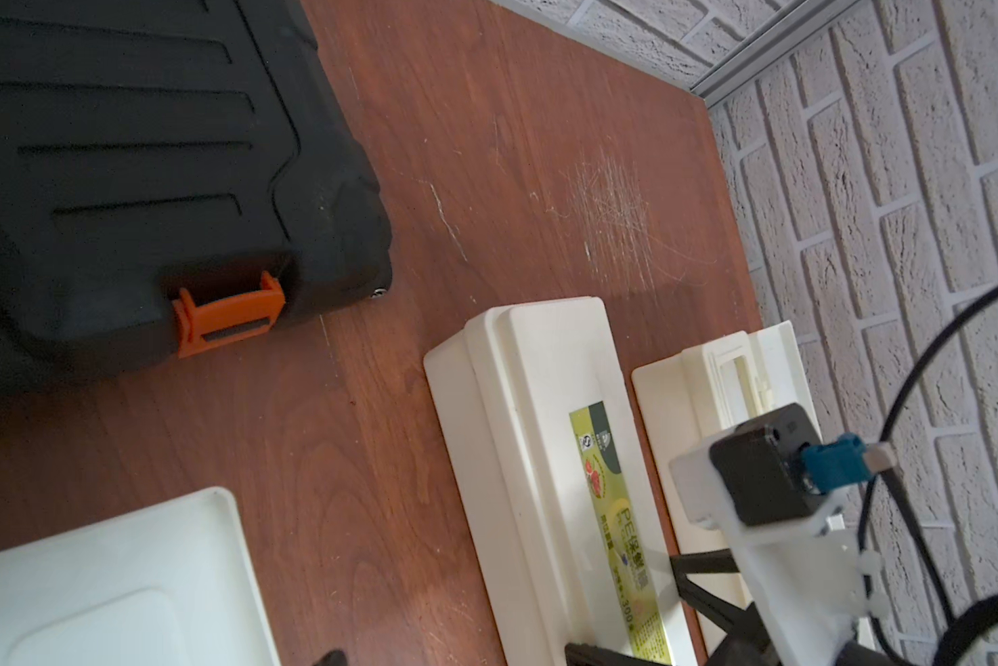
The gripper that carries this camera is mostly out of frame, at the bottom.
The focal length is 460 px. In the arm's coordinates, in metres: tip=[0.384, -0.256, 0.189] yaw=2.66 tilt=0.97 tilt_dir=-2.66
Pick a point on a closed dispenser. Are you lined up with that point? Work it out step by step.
Closed dispenser: pixel (534, 441)
Going straight down, the gripper lands at: (315, 587)
Offset right in the picture: about 0.073 m
Offset up in the picture: about 0.065 m
Picture right, in the arm's axes = (cos(yaw), sin(yaw)) = (cos(2.66), sin(2.66)) = (-0.886, 0.463)
Picture up, in the arm's axes = (-sin(yaw), cos(yaw)) = (-0.463, -0.886)
Move = offset right * picture right + offset up * picture up = 0.073 * (-0.886, 0.463) + 0.065 * (-0.463, -0.886) = (-0.095, -0.024) m
Target = tip + move = (0.384, -0.256) + (-0.095, -0.024) = (0.289, -0.280) m
Distance to move = sqrt((-0.095)^2 + (-0.024)^2) = 0.098 m
Lined up (within 0.02 m)? 0.098 >= 0.02, so no
